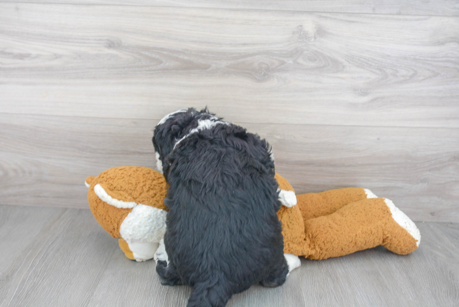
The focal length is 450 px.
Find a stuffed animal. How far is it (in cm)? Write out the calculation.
Pixel: (296, 215)
Edge pixels: (90, 204), (418, 229)
Apparent size = √((418 - 90)² + (229 - 204)²) = 329 px
Physical size ≈ 52.0 cm
Depth = focal length · physical size / apparent size = 450 · 52.0 / 329 = 71.1 cm
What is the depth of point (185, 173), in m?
0.61
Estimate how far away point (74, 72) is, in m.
0.80
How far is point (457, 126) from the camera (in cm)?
79.3
